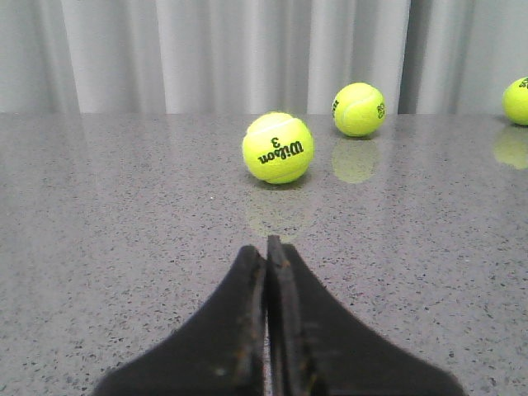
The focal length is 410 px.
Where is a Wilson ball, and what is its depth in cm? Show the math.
Pixel: (277, 143)
Opposite edges: (245, 135), (310, 161)
Size in pixels = sqrt((310 - 245)^2 + (161 - 135)^2) = 70 px
Physical size ≈ 6.4 cm
Depth = focal length * physical size / size in pixels = 410 * 6.4 / 70 = 37.5 cm
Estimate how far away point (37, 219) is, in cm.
32.9
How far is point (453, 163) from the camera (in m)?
0.437
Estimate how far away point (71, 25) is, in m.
0.595
